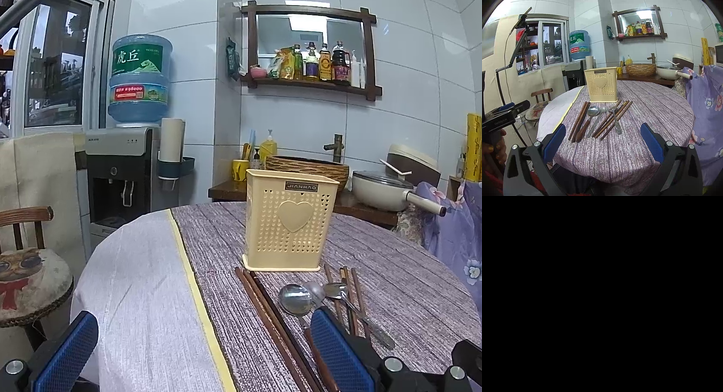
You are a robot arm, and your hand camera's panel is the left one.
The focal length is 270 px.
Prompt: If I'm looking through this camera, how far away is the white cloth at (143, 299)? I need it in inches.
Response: about 11.8 in

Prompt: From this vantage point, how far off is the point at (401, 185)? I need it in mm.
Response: about 887 mm

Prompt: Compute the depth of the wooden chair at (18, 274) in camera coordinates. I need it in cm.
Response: about 45.4 cm

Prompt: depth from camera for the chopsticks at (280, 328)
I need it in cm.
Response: about 27.2 cm

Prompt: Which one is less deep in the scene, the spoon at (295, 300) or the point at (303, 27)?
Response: the spoon at (295, 300)

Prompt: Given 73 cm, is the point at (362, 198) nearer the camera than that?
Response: nope

